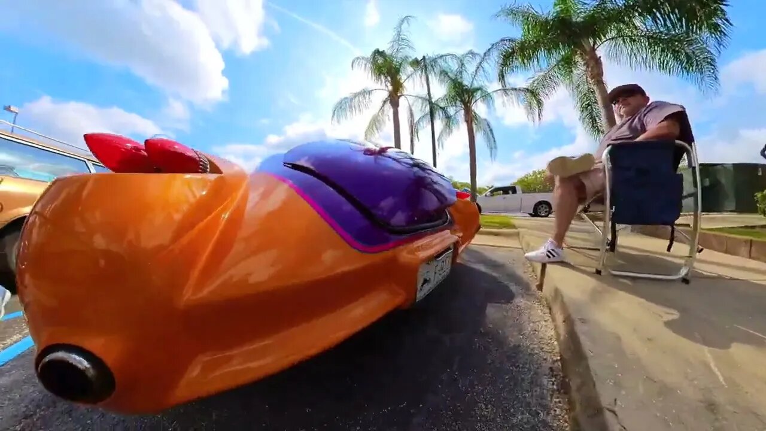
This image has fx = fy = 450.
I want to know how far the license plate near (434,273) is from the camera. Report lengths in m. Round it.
Maybe 1.57 m.
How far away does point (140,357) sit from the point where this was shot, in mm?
About 944 mm from the camera.
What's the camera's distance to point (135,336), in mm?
It's roughly 939 mm from the lens.
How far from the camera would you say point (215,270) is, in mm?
Maybe 998 mm.
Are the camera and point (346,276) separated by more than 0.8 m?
Yes
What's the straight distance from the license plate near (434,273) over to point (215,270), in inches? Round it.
Close to 31 in.
